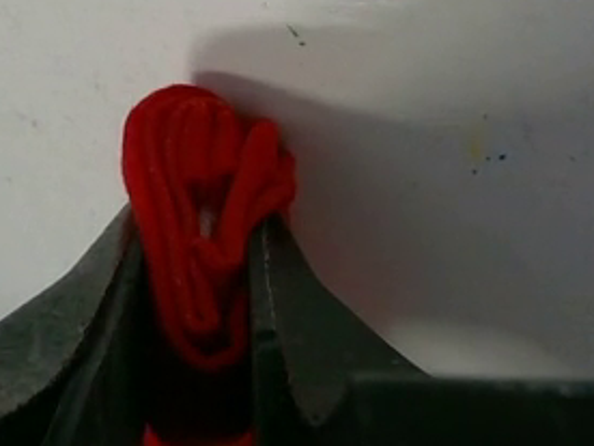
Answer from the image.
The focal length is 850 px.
- What is the Euclidean distance between the point at [136, 324] and the rolled red sock at [207, 177]?
- approximately 4.5 centimetres
- Along the viewing direction, how far away is the rolled red sock at [207, 177]?
- approximately 13.8 centimetres
- Which of the point at [502, 419] and the point at [136, 324] is at the greater distance from the camera?
- the point at [136, 324]
- Along the viewing direction, how far away is the point at [112, 386]?
- approximately 8.3 centimetres
- how far is the point at [394, 132] from the point at [502, 419] in real life
- approximately 10.0 centimetres
